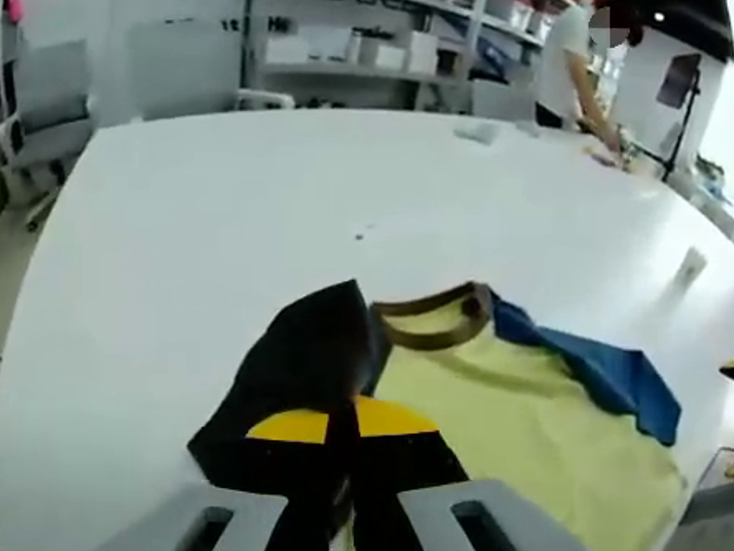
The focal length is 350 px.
**Question:** The spot at column 392, row 283 or the spot at column 58, row 335, which one's closer?
[a] the spot at column 58, row 335
[b] the spot at column 392, row 283
**Answer:** a

**Question:** Tell me how far it is between the spot at column 381, row 224 and the spot at column 486, row 412.
[a] 62.7 cm
[b] 31.8 cm
**Answer:** b

**Question:** The spot at column 381, row 224: more than 24 cm from the lens or not?
[a] No
[b] Yes
**Answer:** b

**Question:** What depth does the camera see the spot at column 285, row 204 at?
[a] 109.0 cm
[b] 52.4 cm
[c] 226.7 cm
**Answer:** b

**Question:** Identify whichever of the spot at column 290, row 40 and the spot at column 217, row 43 lies farther from the camera.
[a] the spot at column 217, row 43
[b] the spot at column 290, row 40
**Answer:** b

**Question:** Looking at this photo, what's the depth of the spot at column 486, row 412?
[a] 31.5 cm
[b] 17.7 cm
**Answer:** a

**Question:** Measure the straight-line distance from the spot at column 217, row 43 to the spot at column 285, row 204.
[a] 110.6 cm
[b] 55.7 cm
**Answer:** a

